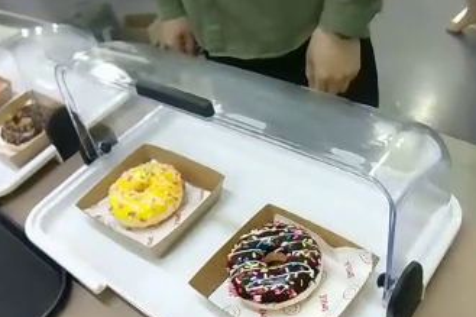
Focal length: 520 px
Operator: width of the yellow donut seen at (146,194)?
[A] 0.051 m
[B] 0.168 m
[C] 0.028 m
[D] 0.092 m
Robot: D
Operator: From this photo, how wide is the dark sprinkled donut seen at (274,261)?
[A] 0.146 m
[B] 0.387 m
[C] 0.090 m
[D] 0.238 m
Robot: C
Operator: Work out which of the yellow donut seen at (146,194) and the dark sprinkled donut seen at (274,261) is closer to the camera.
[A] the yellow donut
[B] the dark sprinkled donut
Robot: B
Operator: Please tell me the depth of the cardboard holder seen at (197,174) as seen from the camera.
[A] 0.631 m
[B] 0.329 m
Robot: A
